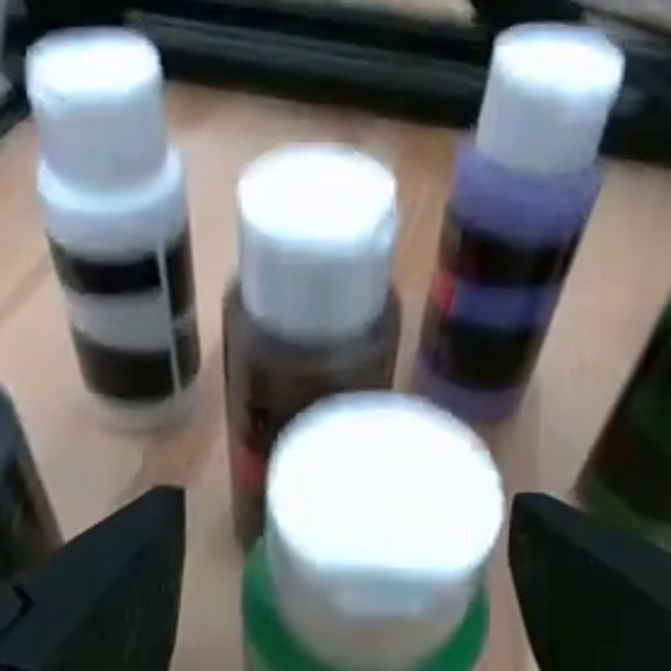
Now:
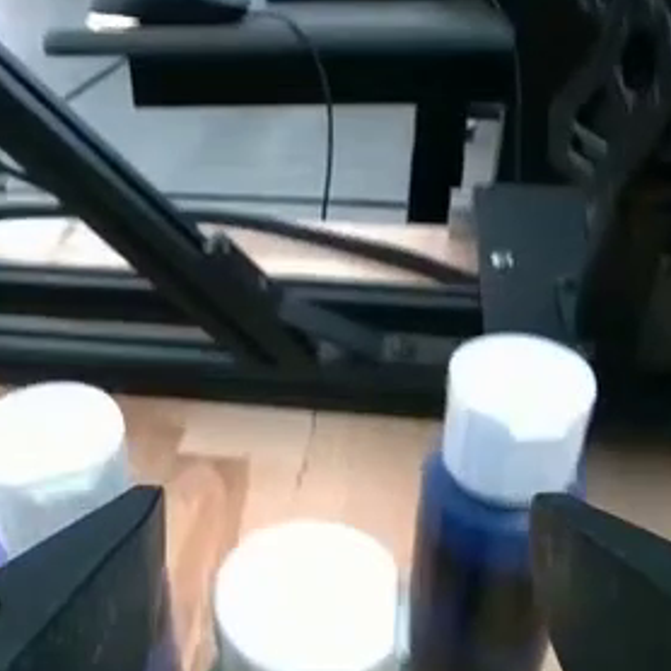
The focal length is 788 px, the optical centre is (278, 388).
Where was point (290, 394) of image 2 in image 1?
hidden
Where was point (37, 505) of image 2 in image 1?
[558, 115]
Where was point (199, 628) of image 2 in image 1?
hidden
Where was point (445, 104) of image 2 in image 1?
out of view
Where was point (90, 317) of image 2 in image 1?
[365, 49]
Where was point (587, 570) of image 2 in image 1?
on the gripper
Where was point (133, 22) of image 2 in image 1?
out of view
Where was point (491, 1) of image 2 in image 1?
out of view
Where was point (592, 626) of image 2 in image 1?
on the gripper
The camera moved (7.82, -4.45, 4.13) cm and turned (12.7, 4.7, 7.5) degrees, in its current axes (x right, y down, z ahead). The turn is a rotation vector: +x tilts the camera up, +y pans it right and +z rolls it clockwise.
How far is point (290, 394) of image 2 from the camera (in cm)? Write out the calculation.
Same point in image 1: hidden, so can't triangulate
Estimated depth ≈ 30.4 cm
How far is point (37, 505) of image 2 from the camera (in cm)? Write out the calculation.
Same point in image 1: (558, 115)
Lens distortion: small
Without the rotation = (558, 115) rotated by (-12.7, -4.7, -7.5) degrees = (451, 276)
Shift in x = 451 - 37 = 414 px
Pixels from centre = 451 - 278 = 173 px
Depth = (focal length * move right - pixels from centre * move ahead) / shift = (788 * 7.82 - 173 * 4.13) / 414 = (6162.16 - 714.49) / 414 = 5447.67 / 414 = 13.2 cm
